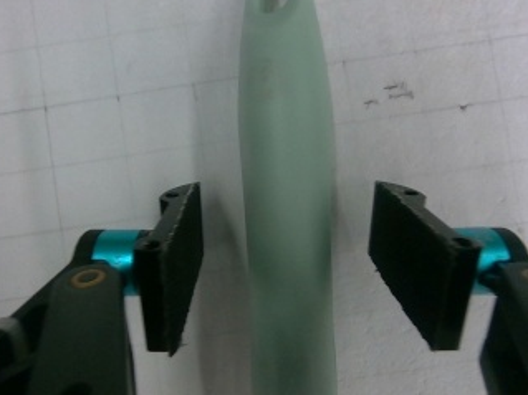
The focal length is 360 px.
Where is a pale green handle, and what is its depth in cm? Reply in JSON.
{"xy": [285, 93], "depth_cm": 9.0}
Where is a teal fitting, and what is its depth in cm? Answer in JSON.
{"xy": [115, 245], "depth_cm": 7.1}
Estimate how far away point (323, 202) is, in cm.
9.1
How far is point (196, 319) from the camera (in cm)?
11.1
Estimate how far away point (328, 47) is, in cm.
11.3
